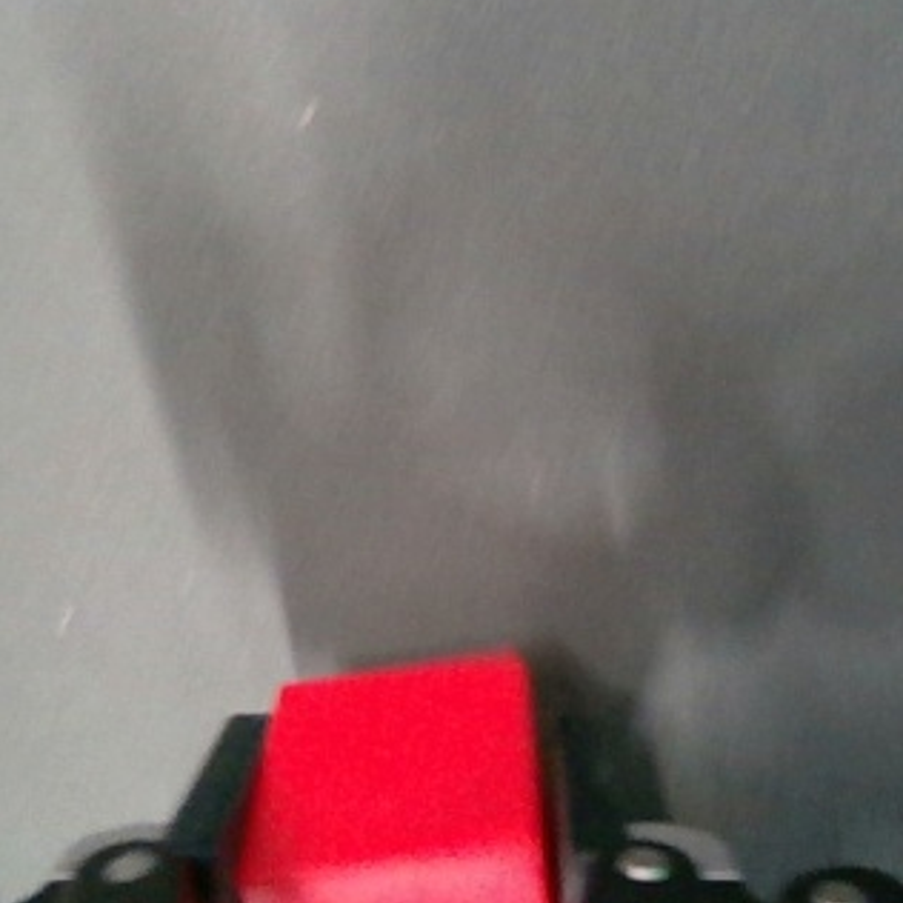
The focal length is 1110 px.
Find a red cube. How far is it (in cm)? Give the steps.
Pixel: (398, 870)
Edges: (241, 887), (548, 853)
Size in the image = √((548 − 241)² + (887 − 853)²) = 309 px
Real size ≈ 3.4 cm
Distance from the camera = focal length × real size ÷ size in the image = 1110 × 3.4 ÷ 309 = 12.2 cm
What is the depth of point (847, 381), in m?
0.145
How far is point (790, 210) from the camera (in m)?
0.139
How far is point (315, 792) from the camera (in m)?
0.133
